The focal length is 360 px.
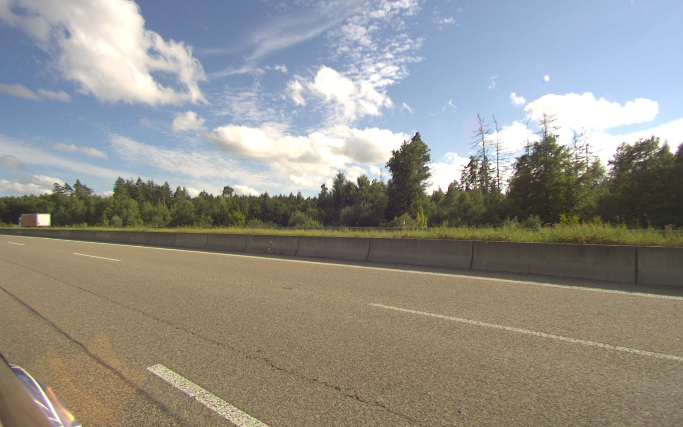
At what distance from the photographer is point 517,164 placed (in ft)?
207

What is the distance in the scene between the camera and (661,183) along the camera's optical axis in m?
51.9

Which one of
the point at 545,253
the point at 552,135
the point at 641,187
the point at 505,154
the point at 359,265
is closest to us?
the point at 545,253

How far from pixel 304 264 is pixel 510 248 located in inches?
241

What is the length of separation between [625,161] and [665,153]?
5096mm

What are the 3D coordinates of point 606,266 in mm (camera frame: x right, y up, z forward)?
(5877, -1136, 8205)

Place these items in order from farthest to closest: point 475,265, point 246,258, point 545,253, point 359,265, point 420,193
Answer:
point 420,193 → point 246,258 → point 359,265 → point 475,265 → point 545,253

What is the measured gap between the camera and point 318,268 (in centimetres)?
1078

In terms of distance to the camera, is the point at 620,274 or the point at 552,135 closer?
the point at 620,274

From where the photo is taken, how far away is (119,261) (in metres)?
14.1

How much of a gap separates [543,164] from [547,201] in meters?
6.16

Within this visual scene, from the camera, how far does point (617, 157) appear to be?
53.0 meters

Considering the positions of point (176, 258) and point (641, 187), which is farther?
point (641, 187)

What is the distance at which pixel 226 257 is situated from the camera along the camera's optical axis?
14.8 m

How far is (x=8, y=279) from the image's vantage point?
31.7 ft

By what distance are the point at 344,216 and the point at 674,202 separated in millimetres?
52192

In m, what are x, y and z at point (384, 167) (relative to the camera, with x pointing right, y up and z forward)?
(9.21, 9.63, 79.19)

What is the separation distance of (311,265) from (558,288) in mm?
6915

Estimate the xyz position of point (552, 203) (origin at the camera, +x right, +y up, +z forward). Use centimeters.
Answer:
(3413, 152, 5968)

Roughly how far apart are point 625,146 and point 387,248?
57112 millimetres

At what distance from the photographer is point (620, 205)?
55.9 metres

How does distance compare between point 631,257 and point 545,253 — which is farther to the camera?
point 545,253

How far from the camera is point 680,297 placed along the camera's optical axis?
6.39m
